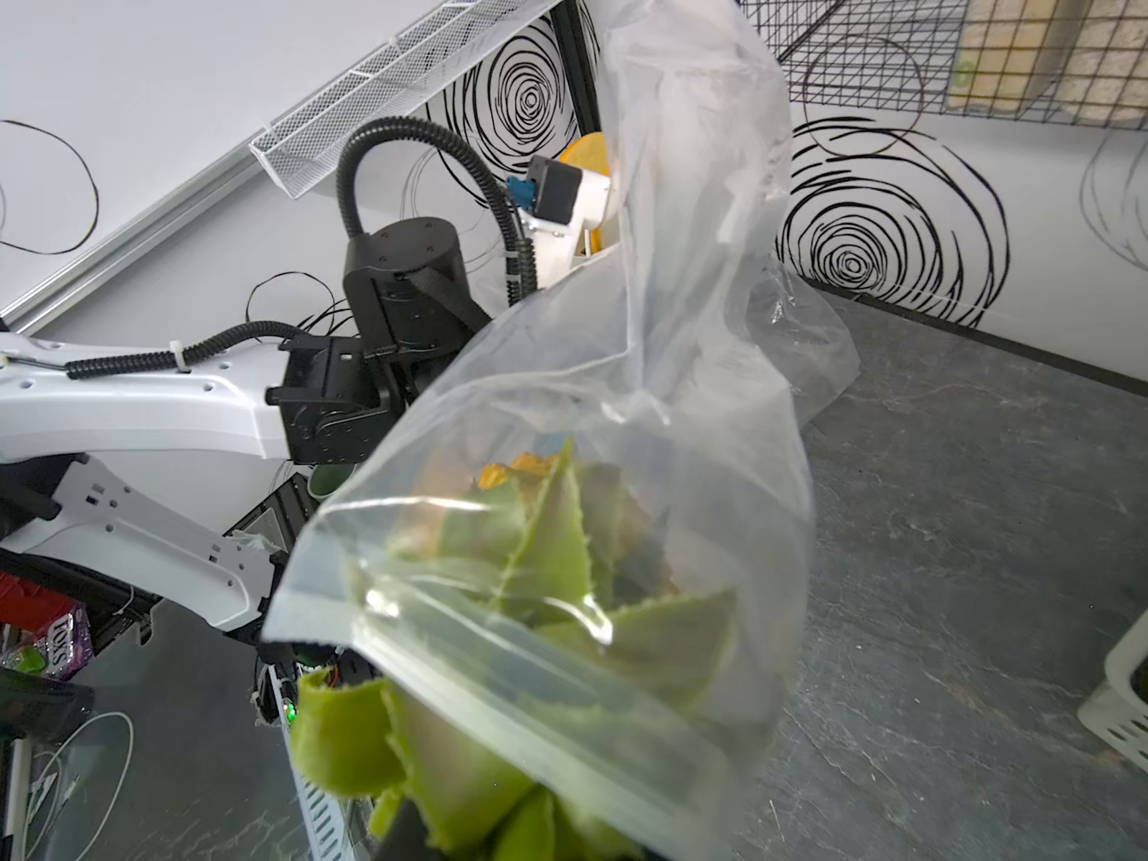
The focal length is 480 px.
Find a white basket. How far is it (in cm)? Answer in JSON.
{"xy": [415, 67], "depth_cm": 61.5}
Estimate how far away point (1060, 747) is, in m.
0.334
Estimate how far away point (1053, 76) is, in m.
0.264
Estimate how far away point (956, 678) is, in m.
0.373
